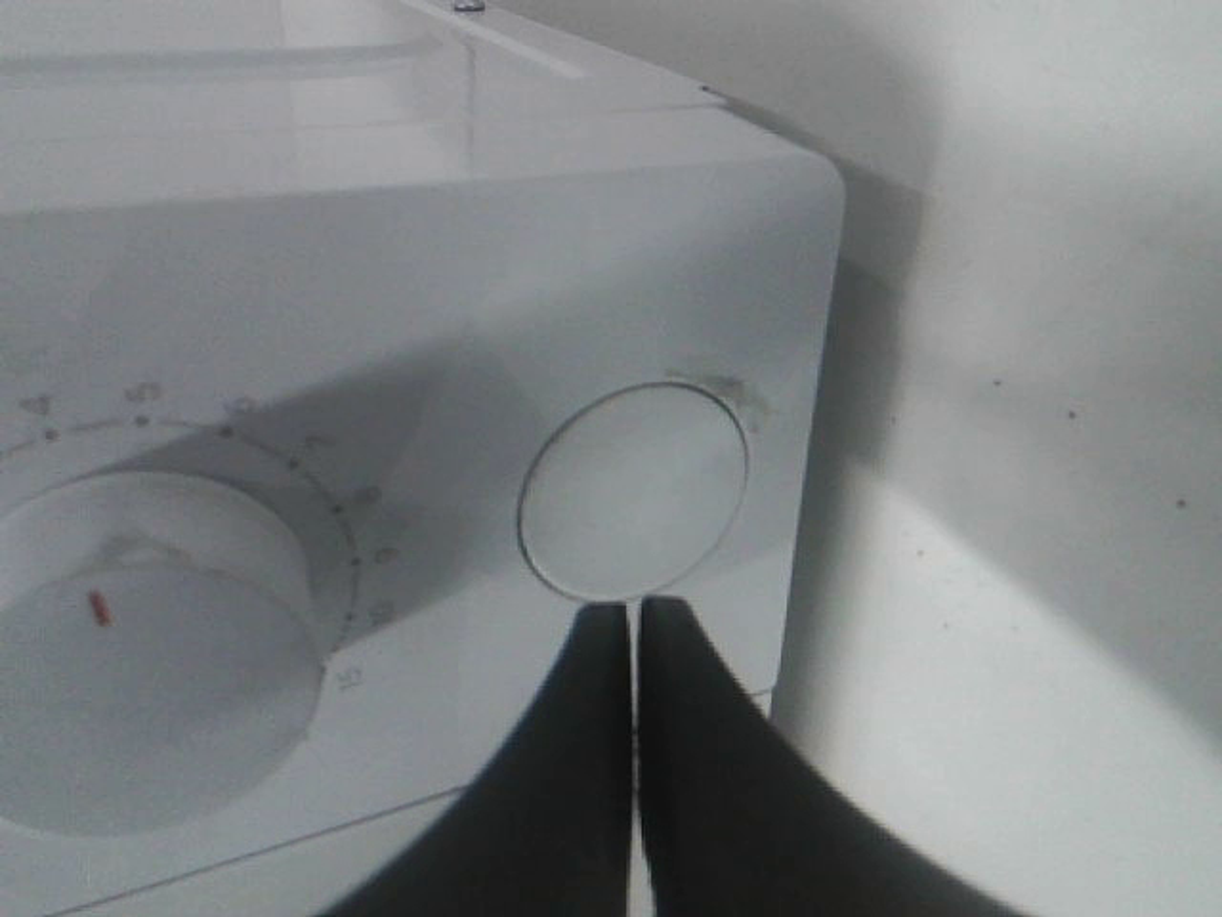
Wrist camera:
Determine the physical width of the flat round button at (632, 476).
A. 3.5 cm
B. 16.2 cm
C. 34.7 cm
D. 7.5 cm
A.
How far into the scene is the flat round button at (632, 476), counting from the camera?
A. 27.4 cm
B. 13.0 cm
B.
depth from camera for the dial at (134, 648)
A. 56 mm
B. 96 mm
B.
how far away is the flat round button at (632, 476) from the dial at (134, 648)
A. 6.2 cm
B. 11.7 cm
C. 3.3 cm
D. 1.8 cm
A.
